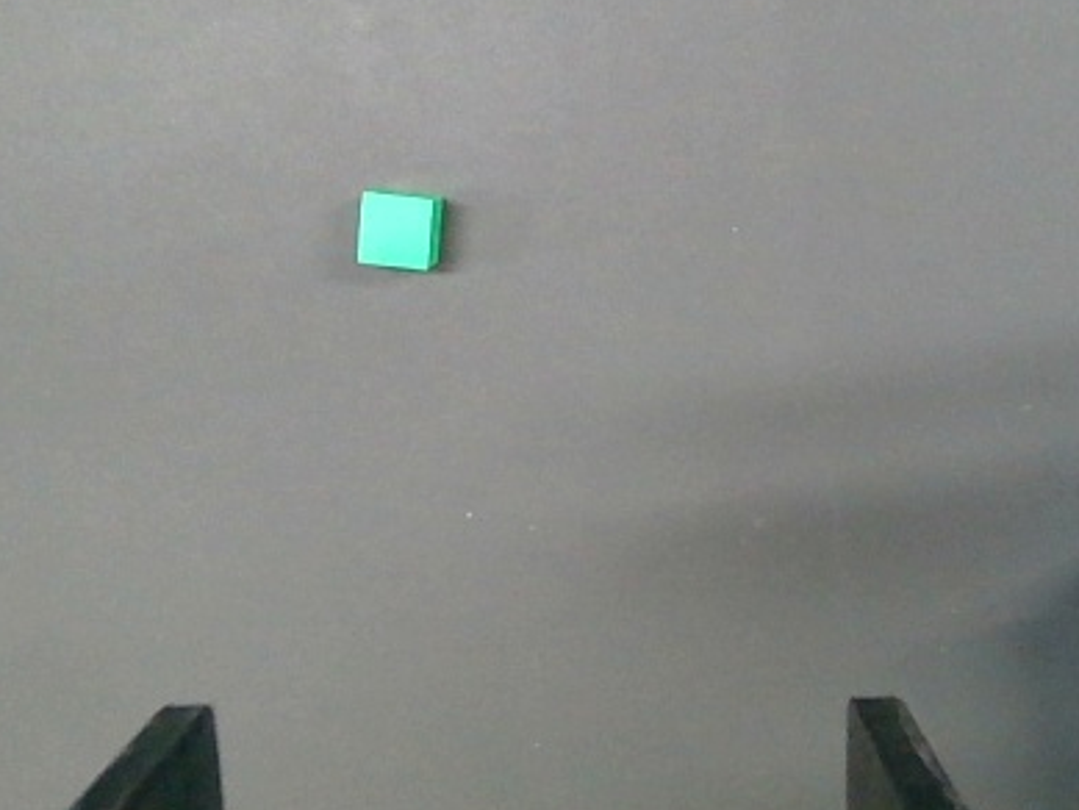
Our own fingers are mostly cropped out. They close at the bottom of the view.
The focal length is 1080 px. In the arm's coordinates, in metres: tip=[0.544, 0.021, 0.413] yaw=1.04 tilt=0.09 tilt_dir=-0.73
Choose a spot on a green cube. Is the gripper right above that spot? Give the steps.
Green cube: pixel (398, 231)
Spot straight below the gripper: (599, 349)
Gap right in the picture ≈ -0.099 m
Gap up in the picture ≈ 0.066 m
Picture right, in the arm's axes = (cos(yaw), sin(yaw)) = (cos(1.04), sin(1.04)) = (0.506, 0.862)
Picture up, in the arm's axes = (-sin(yaw), cos(yaw)) = (-0.862, 0.506)
Move = gap right × picture right + gap up × picture up = -0.099 × (0.506, 0.862) + 0.066 × (-0.862, 0.506) = (-0.107, -0.052) m
New position = tip + move = (0.544, 0.021) + (-0.107, -0.052) = (0.437, -0.031) m
Length of the move = √((-0.107)² + (-0.052)²) = 0.119 m
Lined up (within 0.02 m)? 0.119 ≥ 0.02, so no
